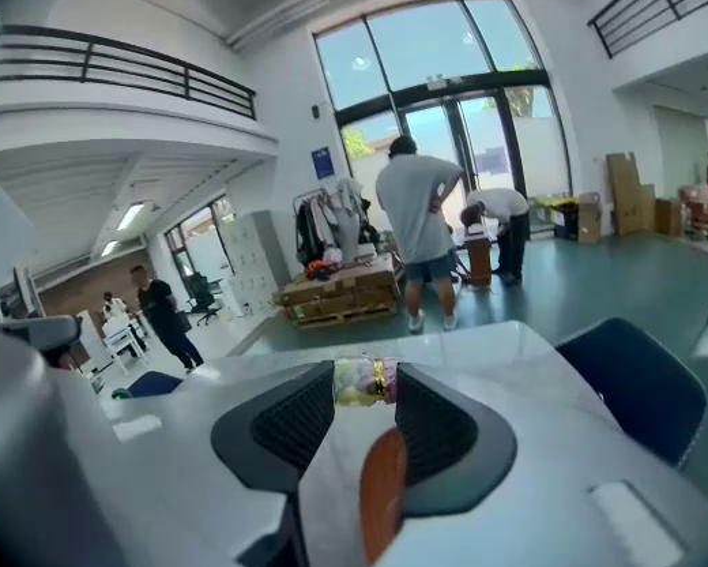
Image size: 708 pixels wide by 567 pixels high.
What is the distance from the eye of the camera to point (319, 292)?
6.874 ft

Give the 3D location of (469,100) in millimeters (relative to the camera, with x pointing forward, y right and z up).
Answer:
(2032, 1627, 2618)

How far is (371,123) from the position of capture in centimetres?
258.7

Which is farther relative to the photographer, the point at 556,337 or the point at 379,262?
the point at 379,262

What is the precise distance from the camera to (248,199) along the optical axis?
10.957ft

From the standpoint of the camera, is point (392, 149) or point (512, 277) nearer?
point (392, 149)

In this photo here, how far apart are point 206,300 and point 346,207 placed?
13.660 feet

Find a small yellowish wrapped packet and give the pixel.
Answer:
(362,383)

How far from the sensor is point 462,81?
1900mm

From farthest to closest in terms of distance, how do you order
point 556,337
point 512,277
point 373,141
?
point 373,141, point 512,277, point 556,337

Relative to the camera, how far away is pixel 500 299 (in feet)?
5.51

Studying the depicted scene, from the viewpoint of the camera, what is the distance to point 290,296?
216.5cm

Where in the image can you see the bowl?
[383, 495]

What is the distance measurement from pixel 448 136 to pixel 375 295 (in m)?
2.53

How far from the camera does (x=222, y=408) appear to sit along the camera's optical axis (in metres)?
0.48

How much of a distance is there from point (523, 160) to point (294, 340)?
3.89 meters

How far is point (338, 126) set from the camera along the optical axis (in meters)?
2.66

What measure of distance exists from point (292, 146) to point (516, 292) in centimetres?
358.5

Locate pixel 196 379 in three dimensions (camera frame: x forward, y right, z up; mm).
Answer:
(624, -566, -353)
